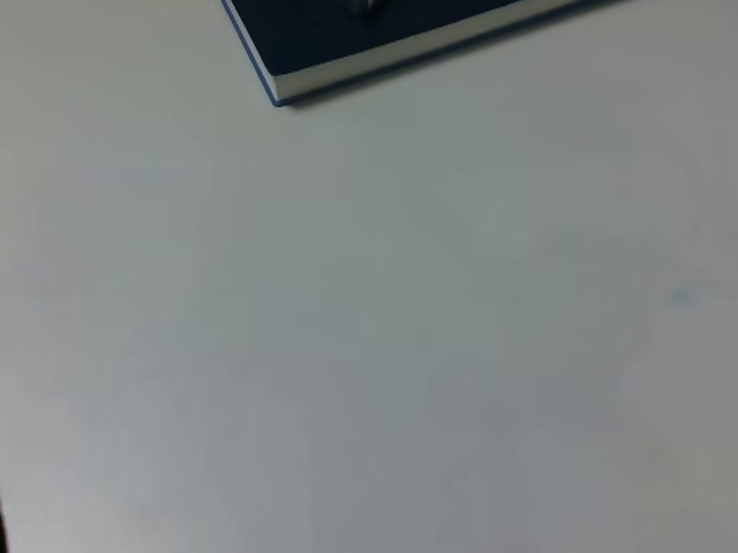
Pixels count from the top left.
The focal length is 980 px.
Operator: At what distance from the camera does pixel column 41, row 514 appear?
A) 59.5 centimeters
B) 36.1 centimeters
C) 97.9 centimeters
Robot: B
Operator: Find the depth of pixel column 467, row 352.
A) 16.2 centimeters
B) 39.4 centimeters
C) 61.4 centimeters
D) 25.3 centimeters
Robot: B
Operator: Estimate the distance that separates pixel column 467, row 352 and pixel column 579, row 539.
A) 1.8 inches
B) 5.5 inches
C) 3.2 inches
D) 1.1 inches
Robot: C
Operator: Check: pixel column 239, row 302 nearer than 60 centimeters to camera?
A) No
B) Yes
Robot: B
